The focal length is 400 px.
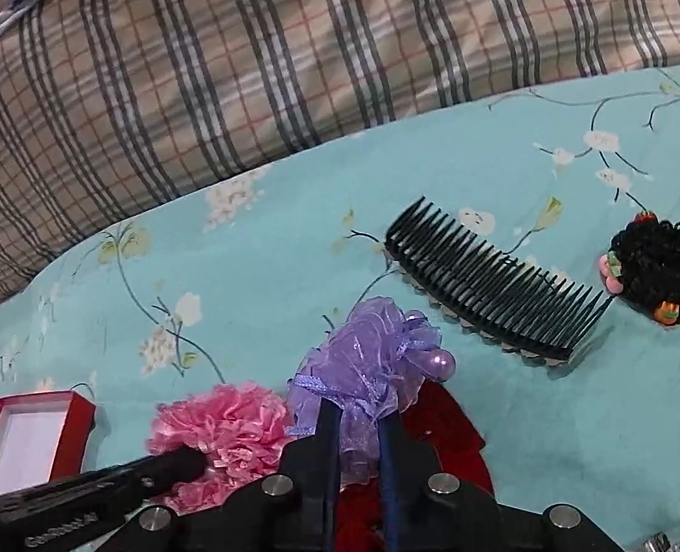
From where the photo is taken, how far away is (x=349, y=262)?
26.3cm

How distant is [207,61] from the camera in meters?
0.332

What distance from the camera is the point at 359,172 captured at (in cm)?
31.3

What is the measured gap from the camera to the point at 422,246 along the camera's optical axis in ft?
0.741

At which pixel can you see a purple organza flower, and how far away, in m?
[366,372], 0.131 m

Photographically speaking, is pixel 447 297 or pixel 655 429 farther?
pixel 447 297

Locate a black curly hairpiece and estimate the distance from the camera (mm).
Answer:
(664, 275), 145 mm

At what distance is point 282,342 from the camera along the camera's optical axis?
25.5 cm

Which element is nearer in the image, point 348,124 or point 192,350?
point 192,350

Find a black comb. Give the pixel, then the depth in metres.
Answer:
(496,287), 0.197 metres

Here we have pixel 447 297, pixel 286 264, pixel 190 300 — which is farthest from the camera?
pixel 190 300

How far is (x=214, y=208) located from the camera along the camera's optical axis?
36.1 cm

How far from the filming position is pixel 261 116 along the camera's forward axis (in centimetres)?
35.6

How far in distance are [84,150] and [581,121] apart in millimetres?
471

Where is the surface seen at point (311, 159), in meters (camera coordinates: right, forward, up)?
(-0.026, 0.350, 0.105)

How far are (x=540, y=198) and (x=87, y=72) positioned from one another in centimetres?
42.4

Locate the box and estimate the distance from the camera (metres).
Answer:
[35, 443], 0.302 metres

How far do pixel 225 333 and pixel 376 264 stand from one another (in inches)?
4.87

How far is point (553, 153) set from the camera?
9.46 inches

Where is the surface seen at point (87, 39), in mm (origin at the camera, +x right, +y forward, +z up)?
(-258, 295, 247)

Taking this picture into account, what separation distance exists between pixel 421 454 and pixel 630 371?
12.6cm
